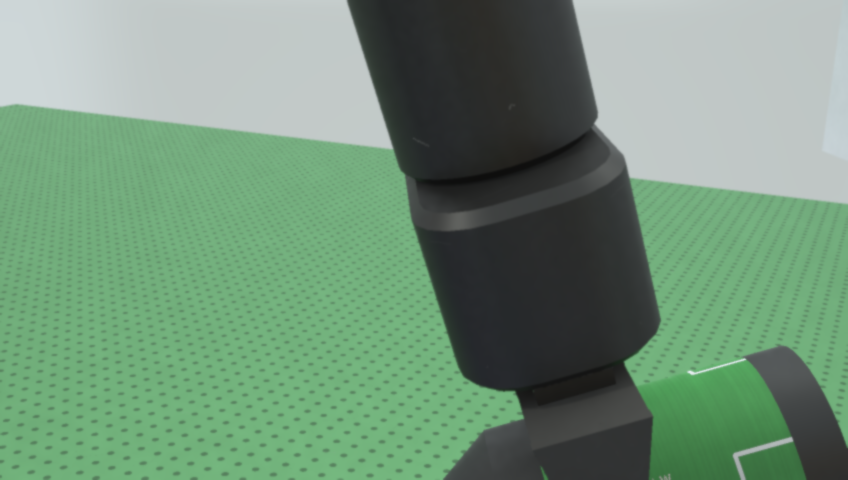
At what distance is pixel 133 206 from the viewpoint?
12.948 ft

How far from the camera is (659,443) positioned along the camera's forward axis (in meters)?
0.307

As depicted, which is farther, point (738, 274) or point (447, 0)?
point (738, 274)

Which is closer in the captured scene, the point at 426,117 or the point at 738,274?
the point at 426,117

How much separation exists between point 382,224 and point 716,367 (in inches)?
135.21

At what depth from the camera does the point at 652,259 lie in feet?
11.128

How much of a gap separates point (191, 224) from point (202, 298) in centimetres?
81.5

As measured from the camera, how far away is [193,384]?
2.401 m

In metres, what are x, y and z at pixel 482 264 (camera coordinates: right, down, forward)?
(0.015, 0.006, 0.247)

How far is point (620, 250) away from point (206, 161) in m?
4.644

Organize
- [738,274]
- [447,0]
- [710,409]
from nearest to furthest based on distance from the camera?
[447,0] → [710,409] → [738,274]

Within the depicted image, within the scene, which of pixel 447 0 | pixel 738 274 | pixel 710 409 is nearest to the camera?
pixel 447 0

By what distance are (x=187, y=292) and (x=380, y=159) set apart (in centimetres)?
198.2

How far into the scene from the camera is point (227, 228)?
367.2cm

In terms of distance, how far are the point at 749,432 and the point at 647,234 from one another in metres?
3.458

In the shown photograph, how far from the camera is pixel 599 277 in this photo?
25.0cm

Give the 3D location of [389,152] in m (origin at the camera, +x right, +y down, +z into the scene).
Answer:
(-0.179, -0.454, 4.999)

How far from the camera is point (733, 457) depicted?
0.989ft

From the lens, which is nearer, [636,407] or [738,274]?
[636,407]

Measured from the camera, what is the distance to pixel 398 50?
25.3 cm

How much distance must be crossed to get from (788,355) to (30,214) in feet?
12.717

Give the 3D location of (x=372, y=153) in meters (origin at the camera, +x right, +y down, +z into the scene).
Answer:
(-0.265, -0.446, 4.970)

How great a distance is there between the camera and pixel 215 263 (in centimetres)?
328.2
